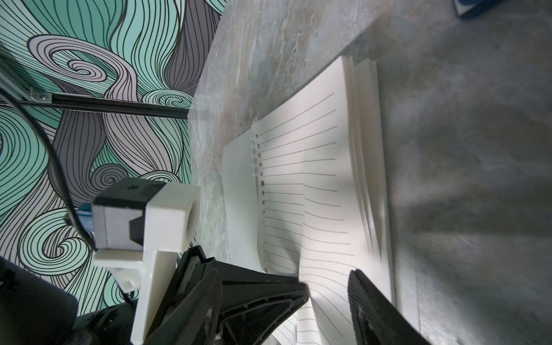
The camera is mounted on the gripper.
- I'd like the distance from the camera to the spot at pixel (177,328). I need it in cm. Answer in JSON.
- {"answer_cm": 6.9}
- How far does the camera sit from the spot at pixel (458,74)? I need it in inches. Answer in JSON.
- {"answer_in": 3.2}
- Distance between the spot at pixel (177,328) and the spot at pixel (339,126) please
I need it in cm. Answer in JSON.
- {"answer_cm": 12.6}
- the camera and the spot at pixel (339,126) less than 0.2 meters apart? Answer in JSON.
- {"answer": true}
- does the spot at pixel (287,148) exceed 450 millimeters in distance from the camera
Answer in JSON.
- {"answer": false}
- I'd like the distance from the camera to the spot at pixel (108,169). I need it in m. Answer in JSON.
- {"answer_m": 0.606}
